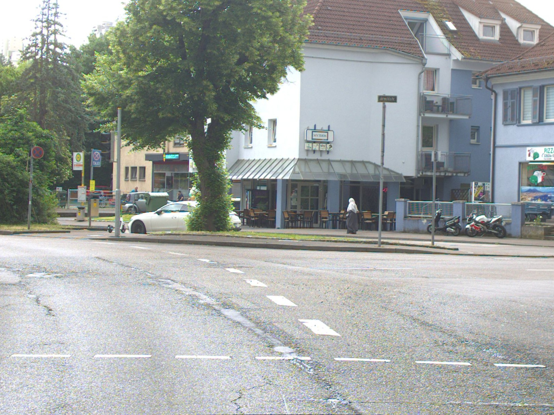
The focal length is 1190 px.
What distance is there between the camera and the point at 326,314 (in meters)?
14.5

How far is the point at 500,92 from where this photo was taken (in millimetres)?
61494

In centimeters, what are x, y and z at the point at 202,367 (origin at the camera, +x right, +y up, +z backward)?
(-62, -133, -992)

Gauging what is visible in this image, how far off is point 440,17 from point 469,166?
8.05 metres

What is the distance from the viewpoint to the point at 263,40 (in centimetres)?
3482

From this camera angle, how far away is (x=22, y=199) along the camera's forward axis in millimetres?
44246

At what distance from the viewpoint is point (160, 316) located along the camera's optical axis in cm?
1384

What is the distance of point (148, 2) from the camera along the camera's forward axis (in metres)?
35.4

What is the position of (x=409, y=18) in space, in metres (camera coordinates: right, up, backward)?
(6.77, 9.61, -60.57)

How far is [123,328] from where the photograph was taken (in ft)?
41.5

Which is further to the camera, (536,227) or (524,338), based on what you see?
(536,227)

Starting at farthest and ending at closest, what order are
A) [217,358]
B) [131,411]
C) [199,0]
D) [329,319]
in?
[199,0]
[329,319]
[217,358]
[131,411]

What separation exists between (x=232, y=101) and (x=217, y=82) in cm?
231

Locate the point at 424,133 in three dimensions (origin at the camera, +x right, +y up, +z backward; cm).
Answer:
(724, 361, -5828)

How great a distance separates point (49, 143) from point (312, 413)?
125ft

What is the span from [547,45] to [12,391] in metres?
48.5

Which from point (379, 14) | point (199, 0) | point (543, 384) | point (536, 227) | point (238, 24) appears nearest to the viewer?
point (543, 384)

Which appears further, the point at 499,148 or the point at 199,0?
the point at 499,148

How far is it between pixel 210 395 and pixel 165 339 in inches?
123

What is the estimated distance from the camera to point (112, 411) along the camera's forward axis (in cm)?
798

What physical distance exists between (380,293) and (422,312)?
9.15ft

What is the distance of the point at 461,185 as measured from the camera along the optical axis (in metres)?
60.5

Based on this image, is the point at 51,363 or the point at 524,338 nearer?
the point at 51,363
